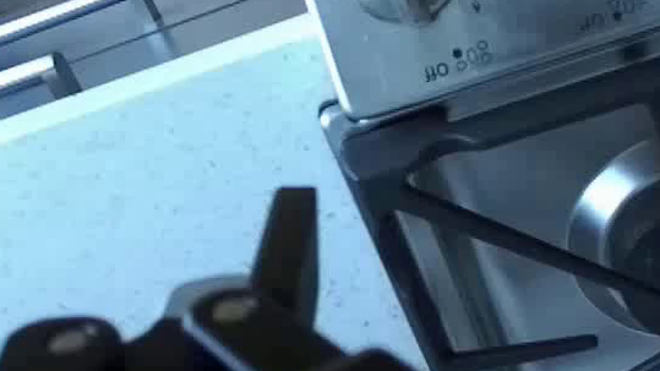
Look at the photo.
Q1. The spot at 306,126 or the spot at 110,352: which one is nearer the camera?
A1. The spot at 110,352.

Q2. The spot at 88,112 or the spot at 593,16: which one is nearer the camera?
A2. The spot at 593,16.

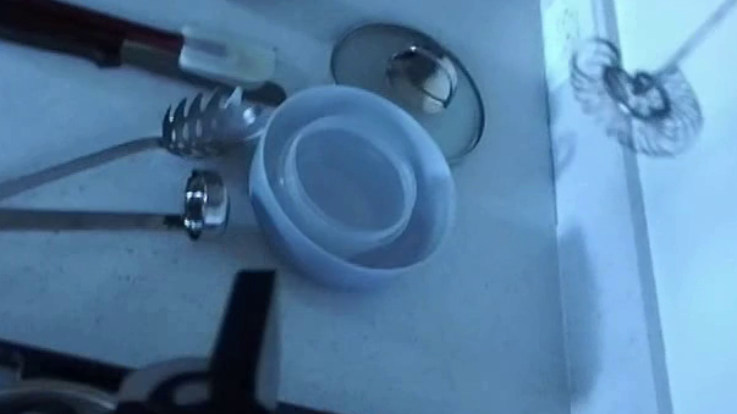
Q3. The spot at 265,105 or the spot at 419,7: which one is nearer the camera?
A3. The spot at 265,105.

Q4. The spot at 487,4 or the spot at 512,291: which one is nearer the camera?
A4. The spot at 512,291.

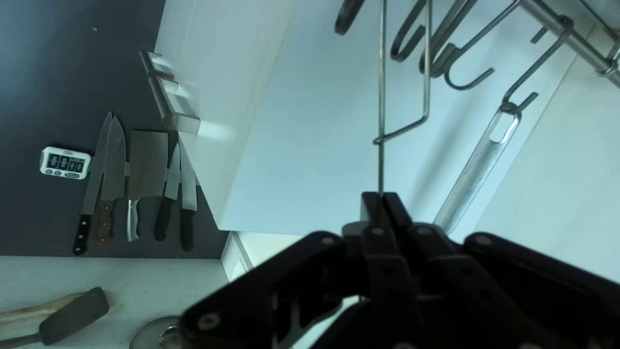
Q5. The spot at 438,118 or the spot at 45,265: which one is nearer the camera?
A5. The spot at 438,118.

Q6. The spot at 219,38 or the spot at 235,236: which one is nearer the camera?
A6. The spot at 219,38.

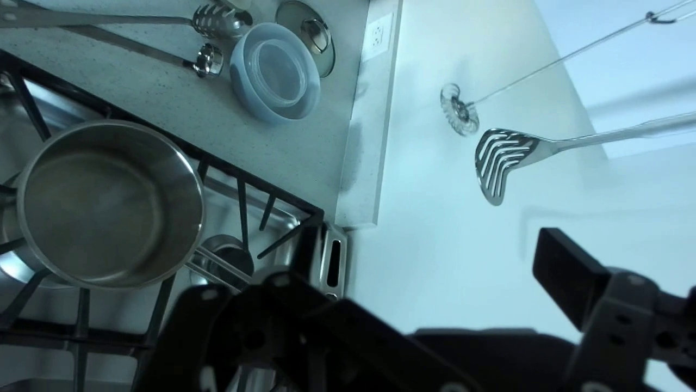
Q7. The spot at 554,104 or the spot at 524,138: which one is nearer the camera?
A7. The spot at 524,138.

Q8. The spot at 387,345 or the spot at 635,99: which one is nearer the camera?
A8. The spot at 387,345.

